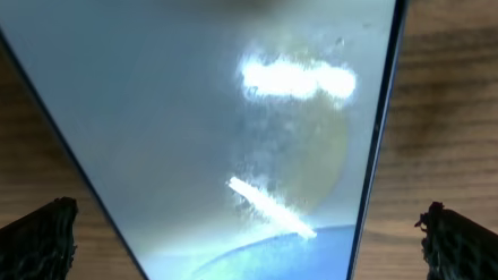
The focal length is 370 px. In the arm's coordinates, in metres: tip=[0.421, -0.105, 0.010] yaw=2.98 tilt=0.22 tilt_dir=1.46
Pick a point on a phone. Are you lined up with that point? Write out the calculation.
Phone: pixel (194, 9)
Going straight down, the gripper lands at: (250, 205)
Gap right in the picture ≈ -0.009 m
Gap up in the picture ≈ 0.058 m
Picture right, in the arm's axes = (cos(yaw), sin(yaw)) = (cos(2.98), sin(2.98)) = (-0.987, 0.161)
Picture up, in the arm's axes = (-sin(yaw), cos(yaw)) = (-0.161, -0.987)
Move = gap right × picture right + gap up × picture up = -0.009 × (-0.987, 0.161) + 0.058 × (-0.161, -0.987) = (0.000, -0.059) m
New position = tip + move = (0.421, -0.105) + (0.000, -0.059) = (0.421, -0.164) m
Distance to move = √(0.000² + (-0.059)²) = 0.059 m
Lined up (within 0.02 m)? 0.059 ≥ 0.02, so no
